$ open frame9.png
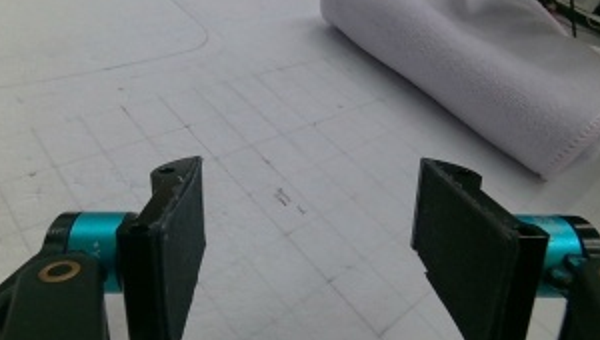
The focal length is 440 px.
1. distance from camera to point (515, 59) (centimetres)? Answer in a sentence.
I'd estimate 24.2 cm.
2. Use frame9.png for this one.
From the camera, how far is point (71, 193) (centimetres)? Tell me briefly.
Close to 15.3 cm.
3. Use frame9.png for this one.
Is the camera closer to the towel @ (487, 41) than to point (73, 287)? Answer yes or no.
no
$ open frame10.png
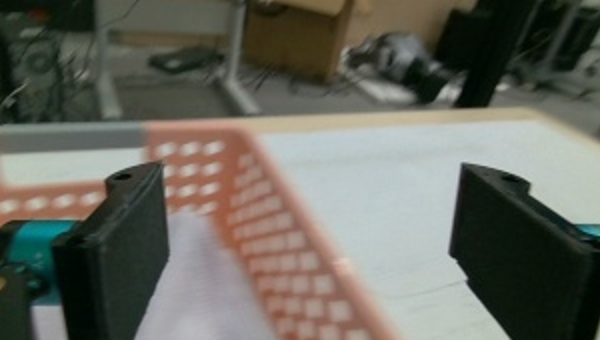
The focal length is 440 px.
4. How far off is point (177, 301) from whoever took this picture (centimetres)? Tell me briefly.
Somewhere near 25.0 cm.
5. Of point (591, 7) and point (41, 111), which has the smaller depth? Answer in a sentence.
Point (41, 111) is nearer the lens.
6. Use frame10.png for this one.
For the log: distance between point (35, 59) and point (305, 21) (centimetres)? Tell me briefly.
Roughly 133.7 cm.
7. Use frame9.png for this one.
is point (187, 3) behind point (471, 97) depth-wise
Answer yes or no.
yes
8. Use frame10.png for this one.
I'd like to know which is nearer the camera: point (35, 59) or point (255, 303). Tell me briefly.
Should be point (255, 303).
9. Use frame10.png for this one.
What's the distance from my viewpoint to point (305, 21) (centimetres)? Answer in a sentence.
It's about 226.5 cm away.
